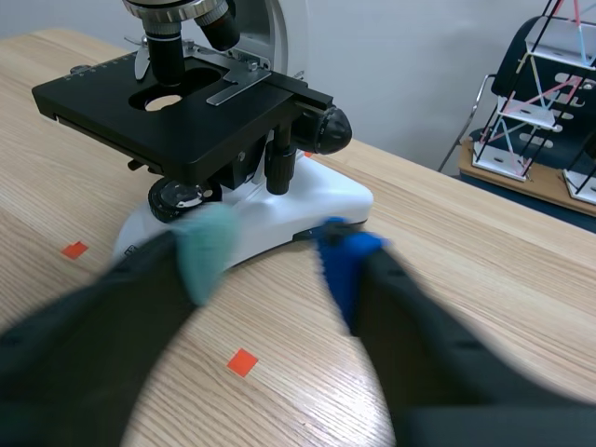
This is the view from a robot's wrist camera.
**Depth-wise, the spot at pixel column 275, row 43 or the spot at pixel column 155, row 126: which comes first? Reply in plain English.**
The spot at pixel column 155, row 126, it seems.

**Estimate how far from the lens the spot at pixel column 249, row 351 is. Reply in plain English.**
The camera is 31.9 centimetres from the spot at pixel column 249, row 351.

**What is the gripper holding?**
nothing

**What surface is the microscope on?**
a light wood-grain table

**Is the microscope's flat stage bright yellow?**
No, the microscope's stage is black.

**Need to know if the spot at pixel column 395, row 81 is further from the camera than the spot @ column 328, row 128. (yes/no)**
Yes.

